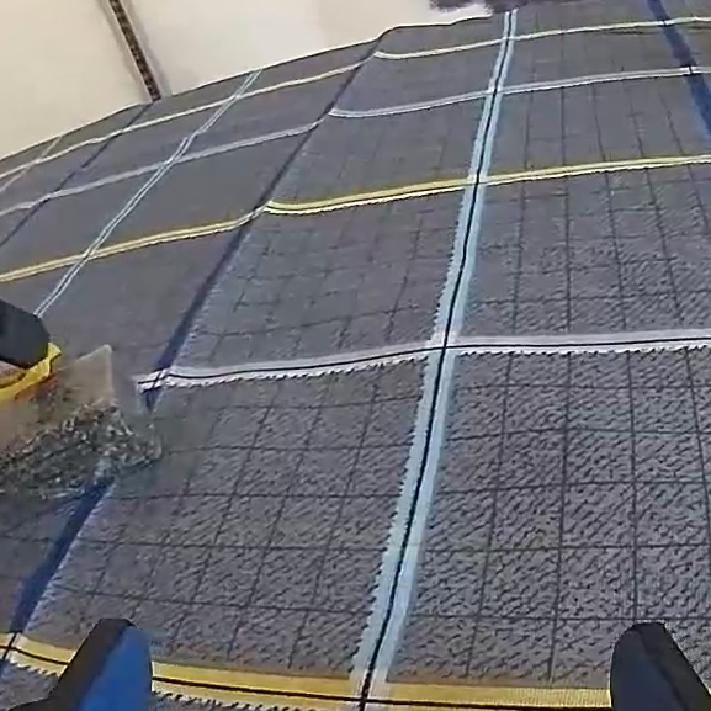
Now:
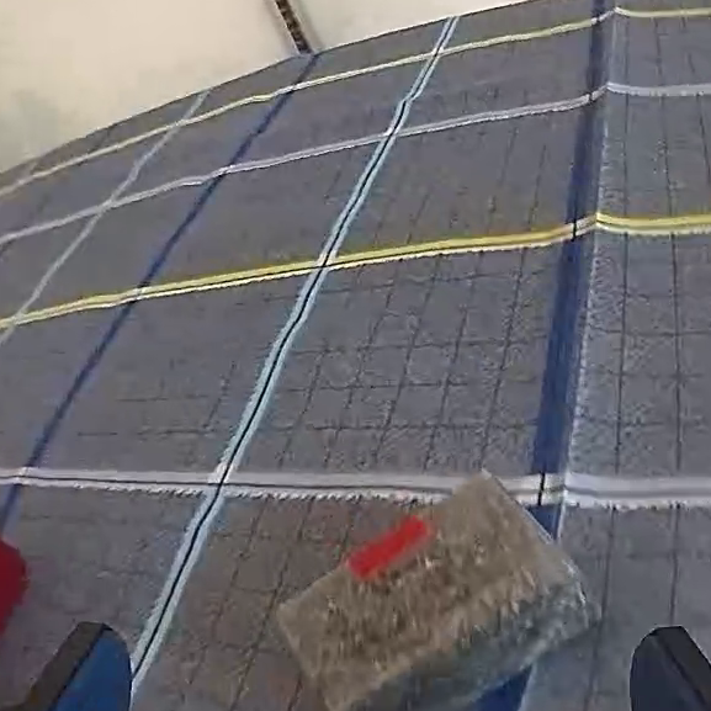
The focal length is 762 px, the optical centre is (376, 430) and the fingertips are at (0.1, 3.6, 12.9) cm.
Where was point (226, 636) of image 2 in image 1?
out of view
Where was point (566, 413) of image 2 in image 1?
[188, 330]
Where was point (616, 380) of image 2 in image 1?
[232, 307]
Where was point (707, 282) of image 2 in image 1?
[328, 240]
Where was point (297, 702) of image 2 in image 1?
out of view
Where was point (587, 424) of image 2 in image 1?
[199, 335]
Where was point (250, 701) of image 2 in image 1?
out of view
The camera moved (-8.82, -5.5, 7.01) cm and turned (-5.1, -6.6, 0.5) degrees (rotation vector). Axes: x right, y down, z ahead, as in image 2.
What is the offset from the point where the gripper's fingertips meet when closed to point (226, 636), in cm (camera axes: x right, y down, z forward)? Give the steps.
Same point in image 1: out of view, so can't triangulate
Estimated depth ≈ 19.6 cm
Right of the camera ≈ -4.0 cm
Down from the camera ≈ 5.5 cm
From the fingertips = (right, down, depth) - fingertips = (-4.0, 5.5, 19.6) - (0.1, 3.6, 12.9) = (-4.1, 1.9, 6.7) cm
Is that point where the fingertips would close? no
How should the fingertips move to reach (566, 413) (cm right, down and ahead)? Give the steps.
Same point in image 1: (188, 330)
Lens distortion: small
Corrected for the turn = (188, 330) rotated by (5.1, 6.6, -0.5) degrees = (276, 264)
Shift in x = 276 - 566 = -290 px
Pixels from centre = 276 - 376 = -100 px
Depth = (focal length * move right - pixels from centre * move ahead) / shift = (762 * (-8.82) - (-100) * 7.01) / (-290) = (-6720.84 - (-701)) / (-290) = -6019.84 / (-290) = 20.8 cm
Right of the camera = (x - centre x) * depth / focal length = (566 - 376) * 20.8 / 762 = 5.2 cm
Down from the camera = (y - centre y) * depth / focal length = (413 - 430) * 20.8 / 762 = -0.5 cm
From the fingertips = (right, down, depth) - fingertips = (5.2, -0.5, 20.8) - (0.1, 3.6, 12.9) = (5.1, -4.1, 7.9) cm
Is that point where the fingertips would close? no
